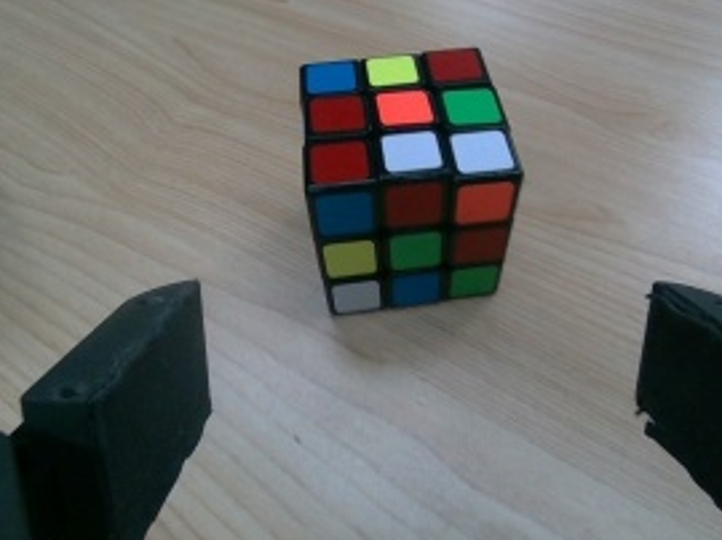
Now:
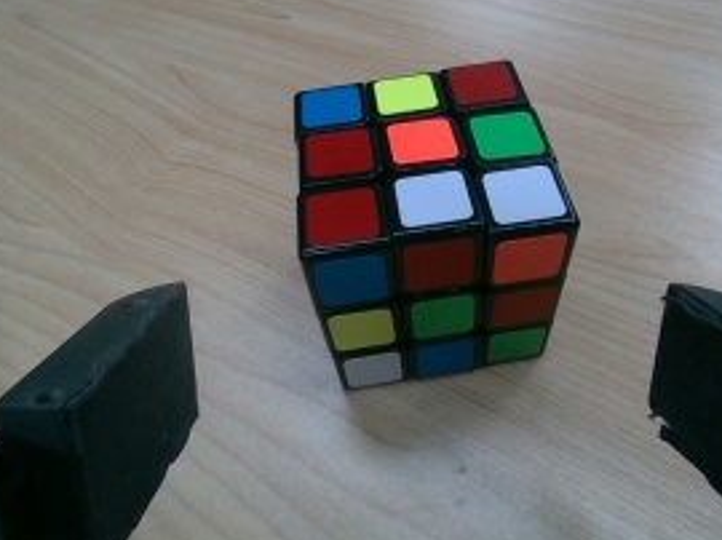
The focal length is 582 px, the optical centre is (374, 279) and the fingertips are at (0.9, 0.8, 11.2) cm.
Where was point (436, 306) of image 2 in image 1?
[410, 240]
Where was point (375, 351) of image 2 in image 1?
[359, 279]
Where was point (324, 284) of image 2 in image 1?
[323, 216]
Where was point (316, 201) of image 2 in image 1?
[318, 150]
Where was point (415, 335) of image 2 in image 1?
[392, 266]
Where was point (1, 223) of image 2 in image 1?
[25, 170]
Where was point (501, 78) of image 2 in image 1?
[470, 62]
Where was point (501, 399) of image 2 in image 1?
[460, 326]
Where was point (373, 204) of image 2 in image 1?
[364, 154]
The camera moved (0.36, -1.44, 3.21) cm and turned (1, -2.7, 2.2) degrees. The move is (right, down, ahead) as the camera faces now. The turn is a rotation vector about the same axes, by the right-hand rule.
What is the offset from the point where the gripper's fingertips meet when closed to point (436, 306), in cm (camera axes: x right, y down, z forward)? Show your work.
Match in image 1: (410, 240)
Lens distortion: small
Without the rotation = (410, 240) rotated by (-1, 2.7, -2.2) degrees = (436, 248)
Disparity in y = 248 - 306 = -58 px
Pixels from centre = 248 - 279 = -31 px
Depth = (focal length × move down - pixels from centre × move ahead) / disparity = (582 × (-1.44) - (-31) × 3.21) / (-58) = (-838.08 - (-99.51)) / (-58) = -738.57 / (-58) = 12.7 cm
Right of the camera = (x - centre x) × depth / focal length = (436 - 374) × 12.7 / 582 = 1.4 cm
Down from the camera = (y - centre y) × depth / focal length = (306 - 279) × 12.7 / 582 = 0.6 cm
From the fingertips = (right, down, depth) - fingertips = (1.4, 0.6, 12.7) - (0.9, 0.8, 11.2) = (0.5, -0.2, 1.5) cm
Would the fingertips close on that exact spot? maybe
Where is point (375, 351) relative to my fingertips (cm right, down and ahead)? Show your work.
Match in image 1: (359, 279)
Lens distortion: small
Without the rotation = (359, 279) rotated by (-1, 2.7, -2.2) degrees = (387, 289)
Disparity in y = 289 - 351 = -62 px
Pixels from centre = 289 - 279 = 10 px
Depth = (focal length × move down - pixels from centre × move ahead) / disparity = (582 × (-1.44) - 10 × 3.21) / (-62) = (-838.08 - 32.1) / (-62) = -870.18 / (-62) = 14.0 cm
Right of the camera = (x - centre x) × depth / focal length = (375 - 374) × 14.0 / 582 = 0.0 cm
Down from the camera = (y - centre y) × depth / focal length = (351 - 279) × 14.0 / 582 = 1.7 cm
From the fingertips = (right, down, depth) - fingertips = (0.0, 1.7, 14.0) - (0.9, 0.8, 11.2) = (-0.9, 0.9, 2.8) cm
Would the fingertips close on that exact spot? no
